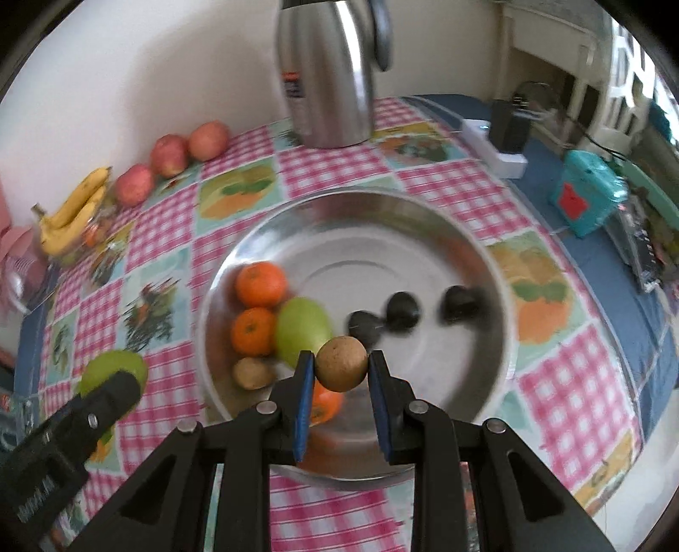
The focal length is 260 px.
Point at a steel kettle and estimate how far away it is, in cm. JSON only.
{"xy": [338, 87], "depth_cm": 24.9}
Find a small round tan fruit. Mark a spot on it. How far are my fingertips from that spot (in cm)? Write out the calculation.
Where the fingertips would meet: pixel (340, 364), depth ≈ 12.9 cm
Small round tan fruit: pixel (343, 357), depth ≈ 11.3 cm
Forward = object depth - fingertip depth = 11.3 - 12.9 = -1.6 cm
Right of the fingertips ≈ 0.1 cm
Down from the fingertips ≈ -0.8 cm
Total distance = sqrt(forward^2 + right^2 + down^2) = sqrt((-1.6)^2 + 0.1^2 + (-0.8)^2) = 1.8 cm
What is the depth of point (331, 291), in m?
0.218
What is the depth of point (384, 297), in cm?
21.0
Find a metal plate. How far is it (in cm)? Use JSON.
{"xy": [347, 248], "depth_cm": 23.5}
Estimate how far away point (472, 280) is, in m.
0.190
